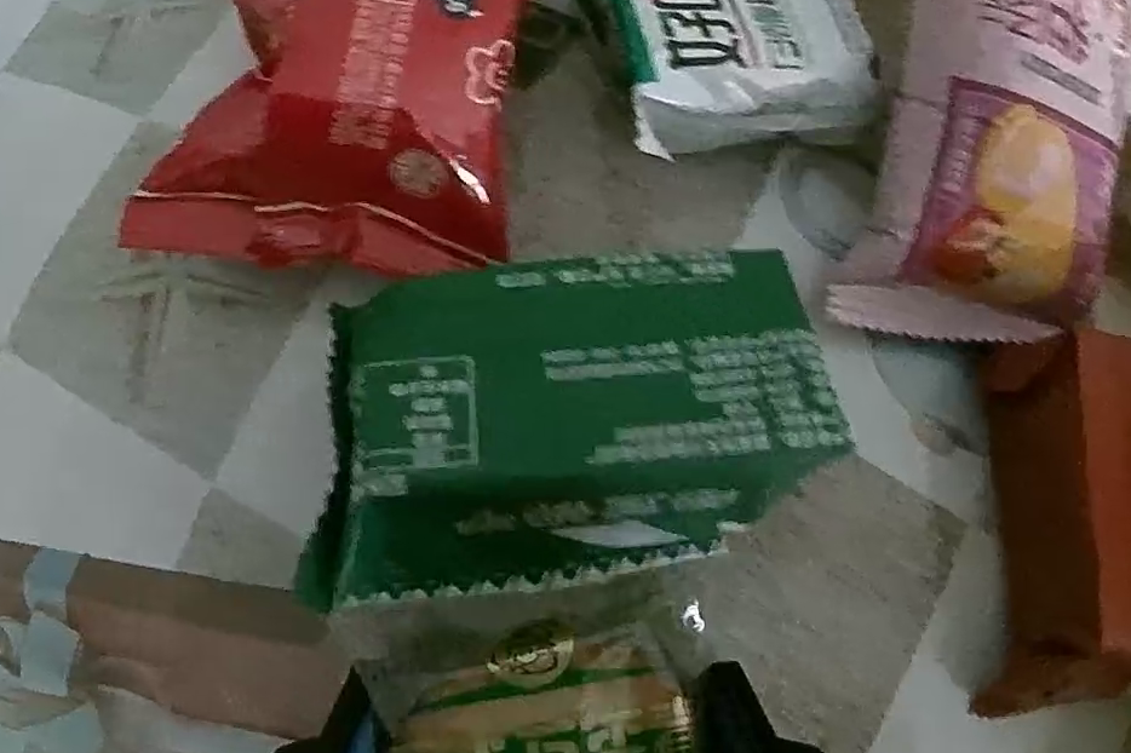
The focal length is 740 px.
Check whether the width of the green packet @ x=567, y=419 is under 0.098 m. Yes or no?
yes
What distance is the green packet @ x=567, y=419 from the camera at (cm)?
~9.6 cm
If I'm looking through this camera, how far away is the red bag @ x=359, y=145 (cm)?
~10.6 cm
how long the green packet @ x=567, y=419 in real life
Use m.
~0.069 m
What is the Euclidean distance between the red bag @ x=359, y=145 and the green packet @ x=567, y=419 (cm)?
~5.6 cm
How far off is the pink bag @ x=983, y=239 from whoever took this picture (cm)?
~10.8 cm
